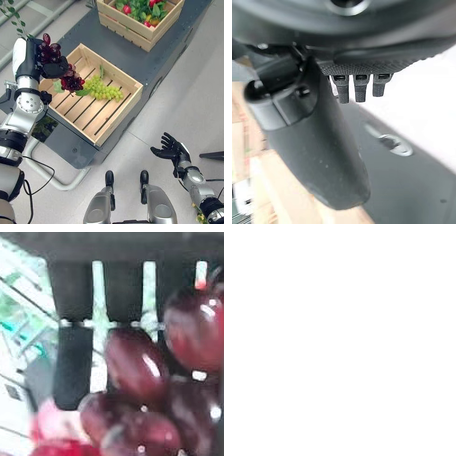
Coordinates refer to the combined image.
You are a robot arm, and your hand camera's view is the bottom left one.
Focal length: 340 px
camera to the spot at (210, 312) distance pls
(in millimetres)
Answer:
94
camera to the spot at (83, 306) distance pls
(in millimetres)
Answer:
126
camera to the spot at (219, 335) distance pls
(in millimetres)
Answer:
93
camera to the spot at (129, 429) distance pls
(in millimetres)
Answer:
93
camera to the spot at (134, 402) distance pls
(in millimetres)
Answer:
102
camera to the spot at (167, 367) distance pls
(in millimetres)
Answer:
105
